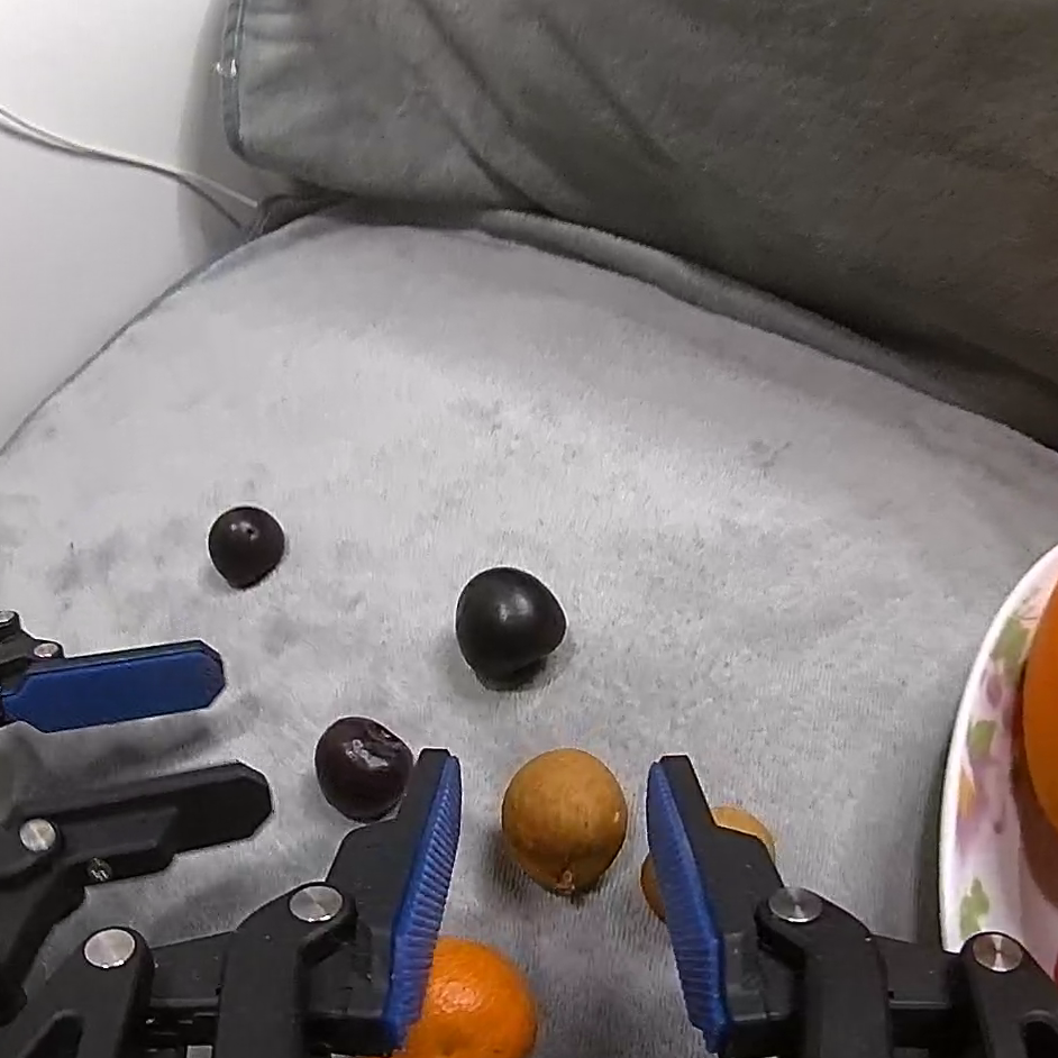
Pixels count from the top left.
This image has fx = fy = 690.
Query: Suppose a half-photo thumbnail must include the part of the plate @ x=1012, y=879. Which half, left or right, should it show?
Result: right
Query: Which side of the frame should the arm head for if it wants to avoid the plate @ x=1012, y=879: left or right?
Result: left
